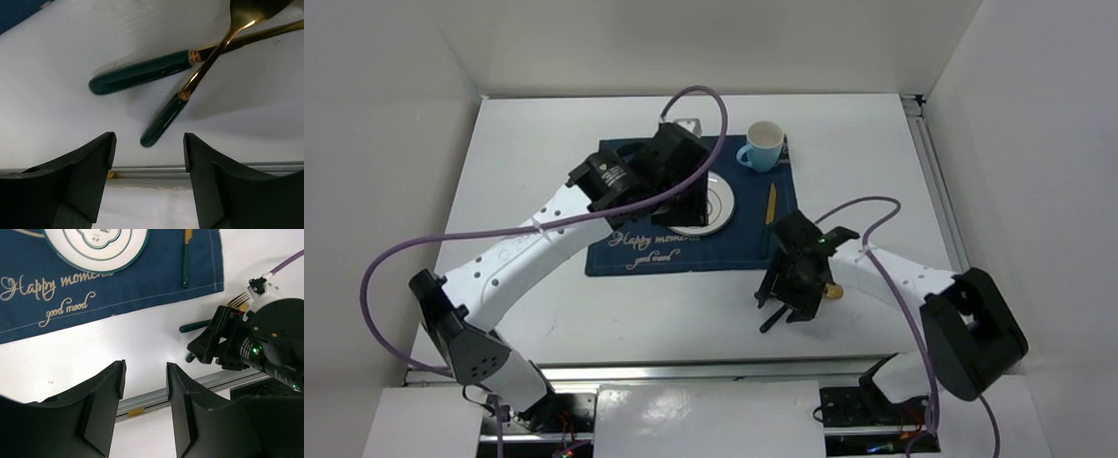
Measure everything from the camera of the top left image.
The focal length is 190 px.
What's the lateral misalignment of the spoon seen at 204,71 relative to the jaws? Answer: 3.4 cm right
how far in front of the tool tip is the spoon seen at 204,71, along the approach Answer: ~0.8 cm
